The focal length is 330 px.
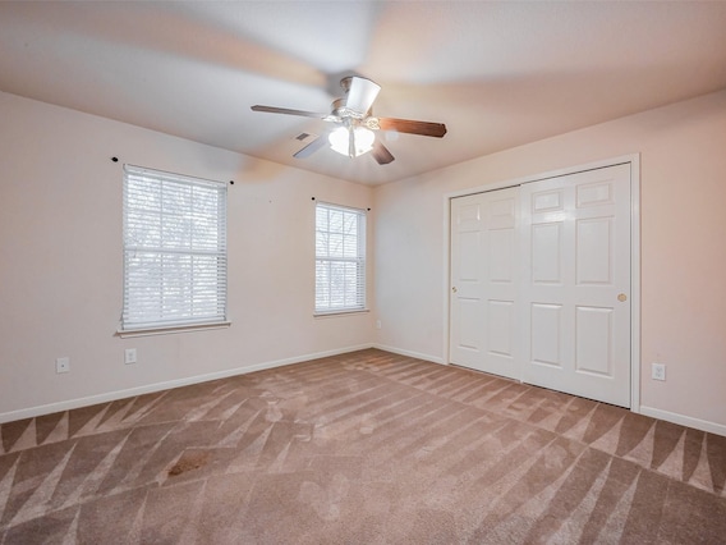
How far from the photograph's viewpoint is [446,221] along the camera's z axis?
13.3 ft

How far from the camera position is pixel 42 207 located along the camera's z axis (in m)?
2.79

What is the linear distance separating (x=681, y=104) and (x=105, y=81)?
418cm

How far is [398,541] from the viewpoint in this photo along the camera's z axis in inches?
55.1

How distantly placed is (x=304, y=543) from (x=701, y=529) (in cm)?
173

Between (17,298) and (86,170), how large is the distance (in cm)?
113

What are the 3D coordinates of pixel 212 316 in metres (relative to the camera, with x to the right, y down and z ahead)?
(-1.59, 0.47, 3.68)

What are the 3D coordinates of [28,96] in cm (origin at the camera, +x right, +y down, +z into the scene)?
(-253, -134, 270)

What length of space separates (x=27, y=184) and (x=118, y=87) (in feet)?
3.54

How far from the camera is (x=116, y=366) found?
10.1 feet

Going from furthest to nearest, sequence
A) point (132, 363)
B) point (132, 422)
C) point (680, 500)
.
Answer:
point (132, 363)
point (132, 422)
point (680, 500)

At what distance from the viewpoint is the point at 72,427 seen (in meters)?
2.52

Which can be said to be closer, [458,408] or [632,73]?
[632,73]

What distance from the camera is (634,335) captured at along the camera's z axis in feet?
8.55

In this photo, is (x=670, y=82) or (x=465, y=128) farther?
(x=465, y=128)

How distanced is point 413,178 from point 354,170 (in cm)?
80

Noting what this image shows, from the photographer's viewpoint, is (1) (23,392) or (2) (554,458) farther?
(1) (23,392)

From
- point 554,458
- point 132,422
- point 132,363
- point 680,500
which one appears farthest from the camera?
point 132,363

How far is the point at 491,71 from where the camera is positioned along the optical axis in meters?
2.11

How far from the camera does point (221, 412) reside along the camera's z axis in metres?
2.76

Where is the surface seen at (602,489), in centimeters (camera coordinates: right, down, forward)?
(125, 113, 167)

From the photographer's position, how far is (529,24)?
1.72 m

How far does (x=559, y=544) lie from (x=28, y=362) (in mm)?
3686
